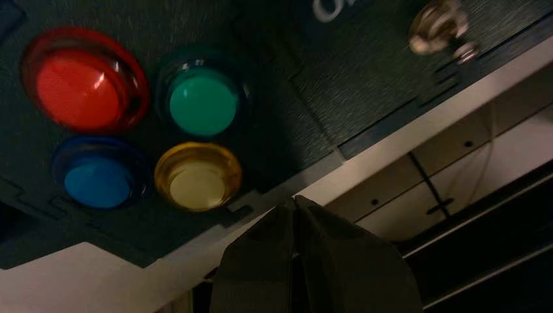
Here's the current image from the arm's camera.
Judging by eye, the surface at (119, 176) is 3.8 inches from the camera.
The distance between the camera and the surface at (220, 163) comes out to 4.1 inches.
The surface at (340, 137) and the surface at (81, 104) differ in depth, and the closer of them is the surface at (81, 104).
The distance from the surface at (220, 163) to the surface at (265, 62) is 1.6 inches.
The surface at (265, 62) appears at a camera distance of 3.7 inches.
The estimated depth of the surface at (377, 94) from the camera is 4.3 inches.
